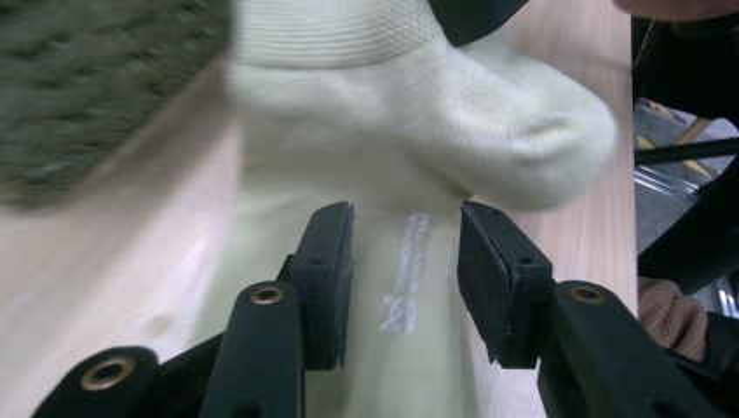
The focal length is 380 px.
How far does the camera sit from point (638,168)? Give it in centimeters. Point (638,168) sits about 114.3 centimeters away.
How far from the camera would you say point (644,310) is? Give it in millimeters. Point (644,310) sits about 211 millimeters away.
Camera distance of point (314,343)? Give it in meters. Close to 0.067 meters.
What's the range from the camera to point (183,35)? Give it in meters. It's 0.141 meters away.
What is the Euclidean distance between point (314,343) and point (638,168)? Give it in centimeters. I'd say 137.0 centimeters.
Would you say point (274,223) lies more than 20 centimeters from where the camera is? no
